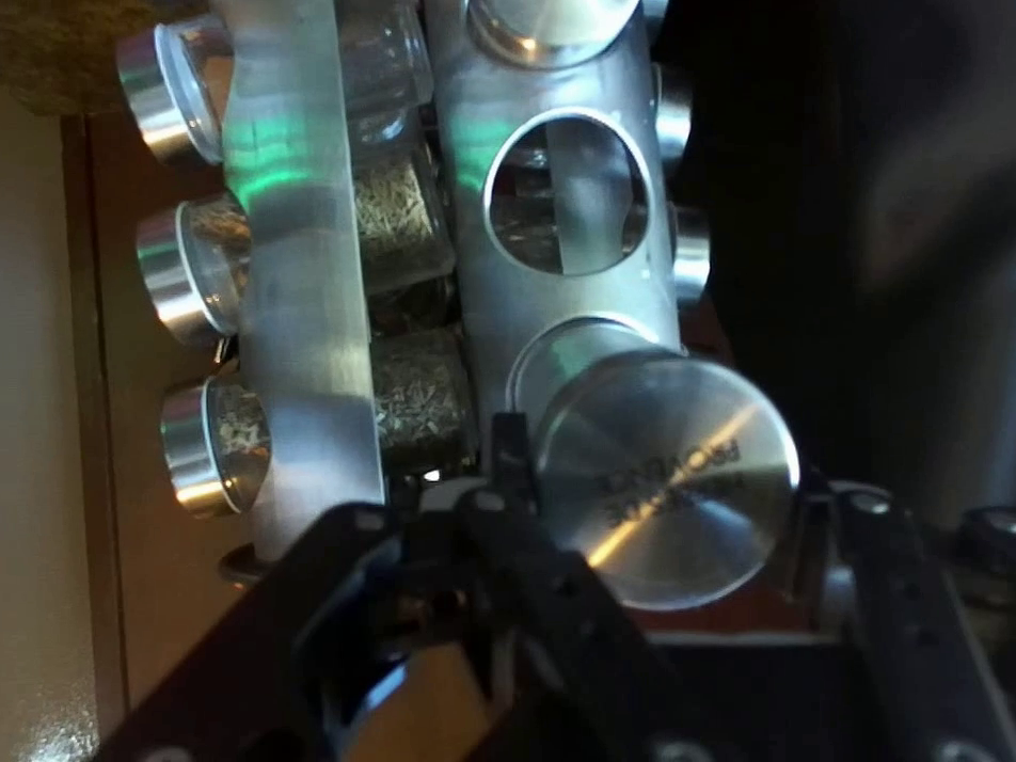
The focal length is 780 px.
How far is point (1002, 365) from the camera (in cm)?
26.2
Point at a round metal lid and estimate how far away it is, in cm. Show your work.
Position in the image: (665, 448)
Edges: (569, 385), (763, 562)
Span in the image = √((763 - 569)² + (562 - 385)²) = 263 px
Real span ≈ 4.6 cm
Depth = focal length · real span / span in the image = 780 · 4.6 / 263 = 13.6 cm
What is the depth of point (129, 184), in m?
0.613
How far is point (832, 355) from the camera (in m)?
0.341
